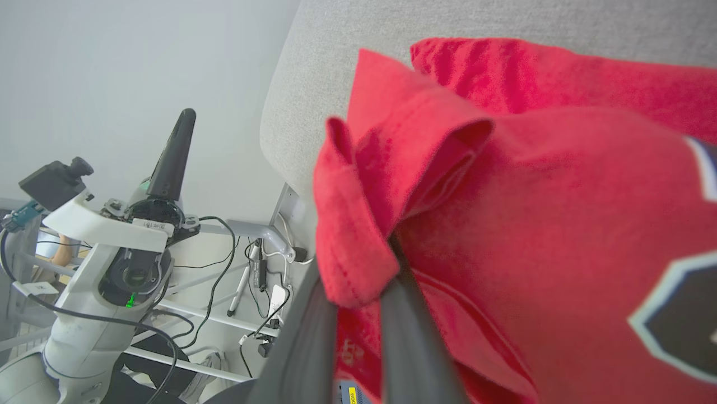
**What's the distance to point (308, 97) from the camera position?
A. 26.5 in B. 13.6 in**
B

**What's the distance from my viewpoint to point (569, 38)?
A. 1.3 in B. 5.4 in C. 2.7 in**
B

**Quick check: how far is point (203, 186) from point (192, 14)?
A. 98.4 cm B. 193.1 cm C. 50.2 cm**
C

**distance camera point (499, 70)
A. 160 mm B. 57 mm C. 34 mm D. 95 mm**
A

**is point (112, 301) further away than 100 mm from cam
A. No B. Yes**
B

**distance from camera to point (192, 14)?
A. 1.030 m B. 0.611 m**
B

